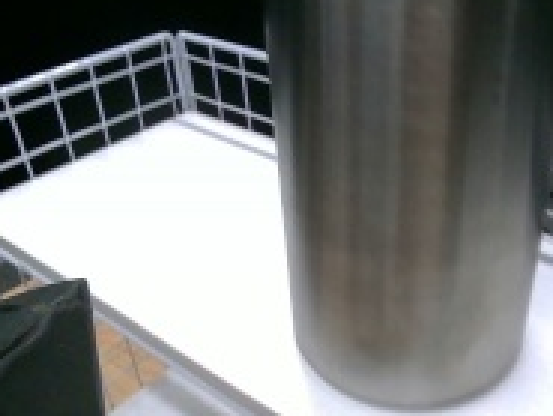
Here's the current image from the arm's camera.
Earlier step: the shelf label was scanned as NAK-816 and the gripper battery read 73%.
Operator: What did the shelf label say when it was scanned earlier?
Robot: NAK-816
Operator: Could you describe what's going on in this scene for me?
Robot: A shiny metallic cylinder stands on a bright white surface with a wire rail around its edge. A dark object pokes in at the lower left, with a bit of tan tiled floor visible beside it. The background at the top is very dark.
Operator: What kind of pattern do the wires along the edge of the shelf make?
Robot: A grid of open squares
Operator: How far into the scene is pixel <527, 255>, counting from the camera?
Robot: 20 cm
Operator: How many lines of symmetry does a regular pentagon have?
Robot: A regular pentagon has five lines of symmetry.
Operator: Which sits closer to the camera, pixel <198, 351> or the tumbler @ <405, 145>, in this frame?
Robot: the tumbler @ <405, 145>
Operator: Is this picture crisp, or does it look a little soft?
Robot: A little soft and blurry
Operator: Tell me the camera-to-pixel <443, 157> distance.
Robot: 17 cm
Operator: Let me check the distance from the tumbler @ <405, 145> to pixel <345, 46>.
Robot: 3 cm
